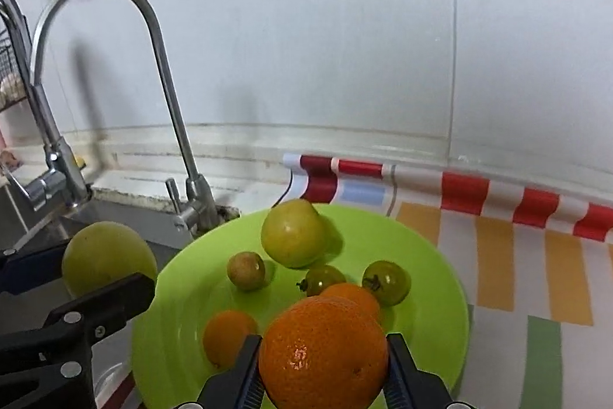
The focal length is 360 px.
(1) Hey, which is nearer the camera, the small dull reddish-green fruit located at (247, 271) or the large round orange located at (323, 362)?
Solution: The large round orange
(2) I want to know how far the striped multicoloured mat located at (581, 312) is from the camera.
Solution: About 21.3cm
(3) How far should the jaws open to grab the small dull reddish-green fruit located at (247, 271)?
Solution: About 2.7cm
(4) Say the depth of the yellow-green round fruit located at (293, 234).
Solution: About 24.5cm
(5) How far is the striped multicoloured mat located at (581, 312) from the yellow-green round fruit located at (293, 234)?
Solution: About 22.1cm
